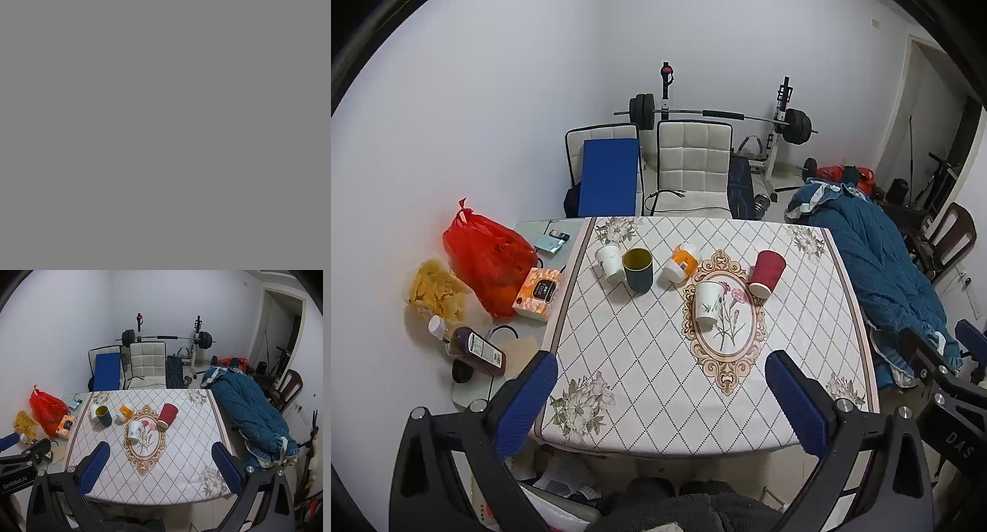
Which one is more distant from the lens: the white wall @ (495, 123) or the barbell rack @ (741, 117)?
The barbell rack
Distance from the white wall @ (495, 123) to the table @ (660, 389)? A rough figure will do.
955mm
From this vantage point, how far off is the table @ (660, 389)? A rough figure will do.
515mm
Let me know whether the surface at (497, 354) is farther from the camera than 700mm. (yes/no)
No
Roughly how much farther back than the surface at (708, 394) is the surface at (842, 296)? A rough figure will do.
125mm
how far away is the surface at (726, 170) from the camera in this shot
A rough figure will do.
1298mm
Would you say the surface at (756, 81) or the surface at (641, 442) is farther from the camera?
The surface at (756, 81)
